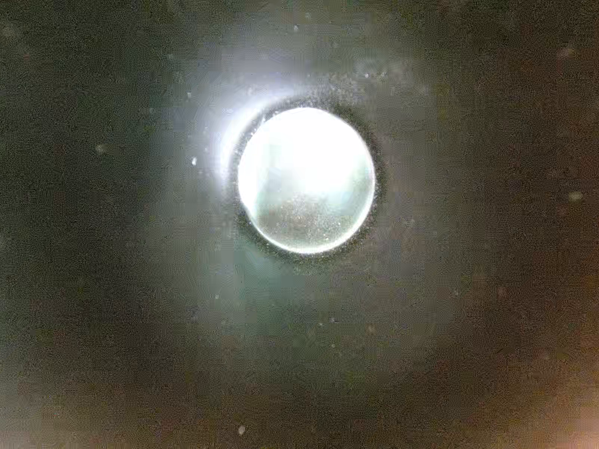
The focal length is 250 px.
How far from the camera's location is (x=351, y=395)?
6.9 cm

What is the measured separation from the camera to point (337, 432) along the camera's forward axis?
6.0cm

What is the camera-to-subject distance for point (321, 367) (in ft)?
0.258

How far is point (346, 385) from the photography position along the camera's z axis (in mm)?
72

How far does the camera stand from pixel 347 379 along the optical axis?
0.074m

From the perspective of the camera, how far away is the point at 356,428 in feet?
0.201
